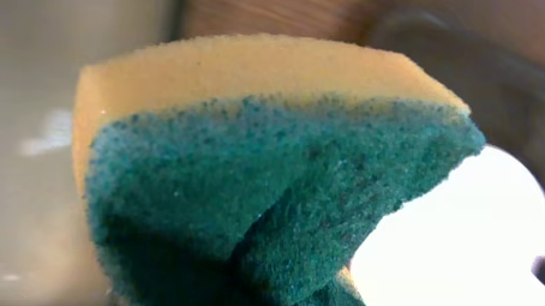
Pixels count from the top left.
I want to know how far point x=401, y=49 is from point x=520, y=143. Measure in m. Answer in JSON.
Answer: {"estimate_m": 0.145}
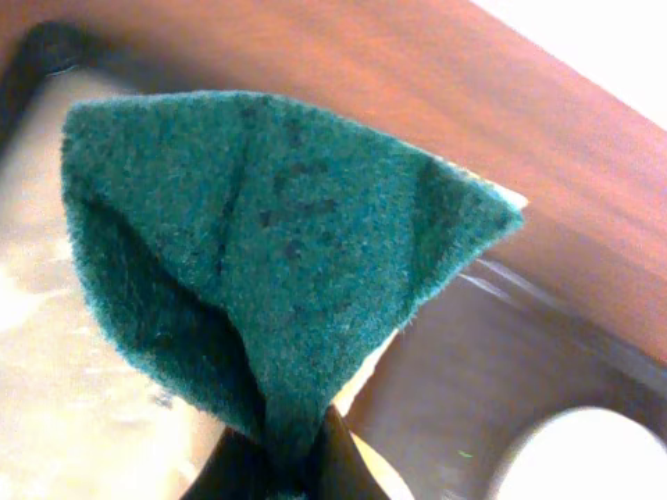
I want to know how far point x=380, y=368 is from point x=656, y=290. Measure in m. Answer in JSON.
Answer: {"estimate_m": 0.284}
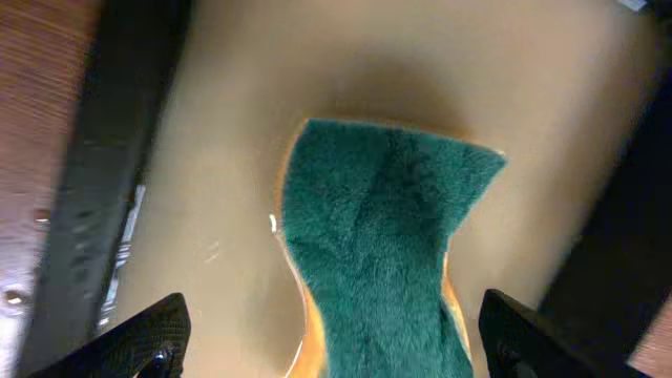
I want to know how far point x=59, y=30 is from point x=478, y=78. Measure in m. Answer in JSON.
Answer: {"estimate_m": 0.147}
